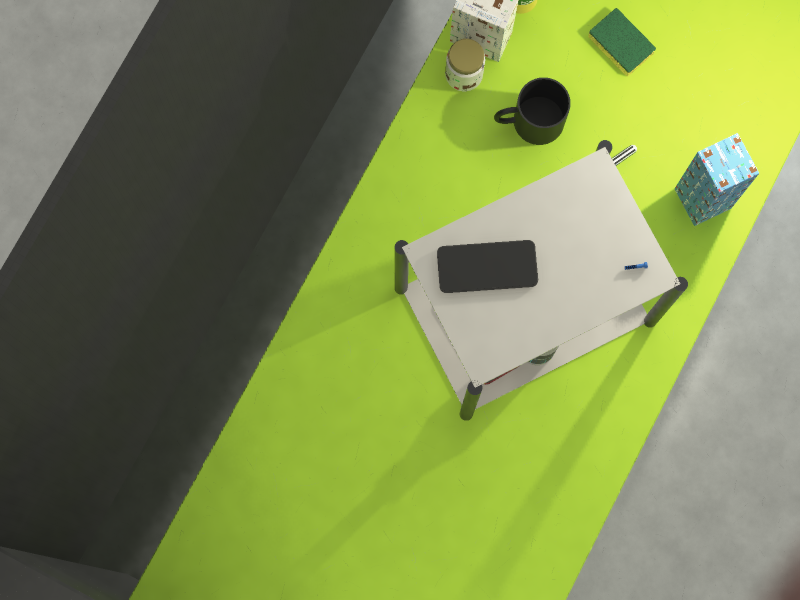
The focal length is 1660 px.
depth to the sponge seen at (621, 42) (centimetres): 280
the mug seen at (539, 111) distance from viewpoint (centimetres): 280
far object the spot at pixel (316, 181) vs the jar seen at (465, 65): spot at pixel (316, 181)
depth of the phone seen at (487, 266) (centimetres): 244
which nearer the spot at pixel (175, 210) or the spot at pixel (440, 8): spot at pixel (175, 210)
